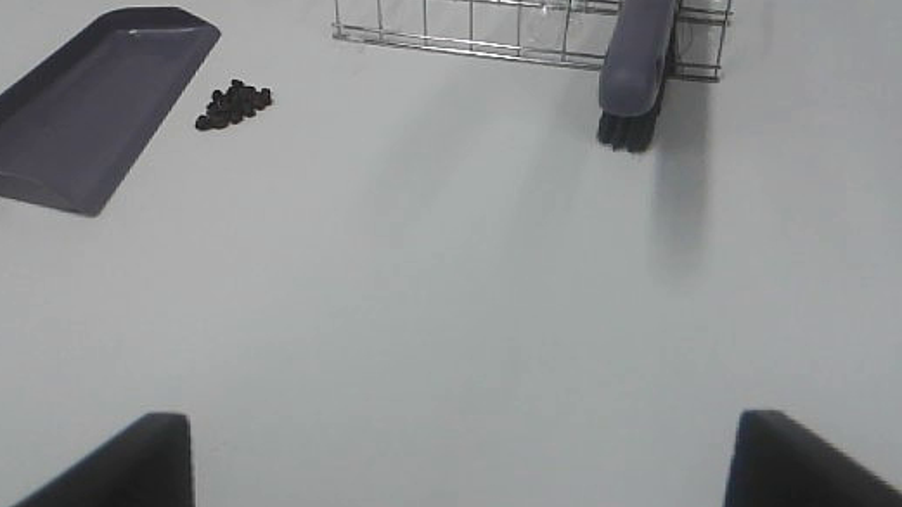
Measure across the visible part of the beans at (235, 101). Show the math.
True span ~ 5.5 cm
Opposite edges: (196, 119), (265, 88)
Span in the image = sqrt((265 - 196)**2 + (119 - 88)**2) = 76 px
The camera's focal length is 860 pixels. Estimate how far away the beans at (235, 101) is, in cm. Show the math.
Distance = focal length * true span / span in the image = 860 * 5.5 / 76 = 62.2 cm
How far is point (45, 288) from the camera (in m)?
0.50
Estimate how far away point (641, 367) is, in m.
0.45
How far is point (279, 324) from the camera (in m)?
0.47
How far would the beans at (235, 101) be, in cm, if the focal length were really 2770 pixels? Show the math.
Distance = focal length * true span / span in the image = 2770 * 5.5 / 76 = 200.5 cm
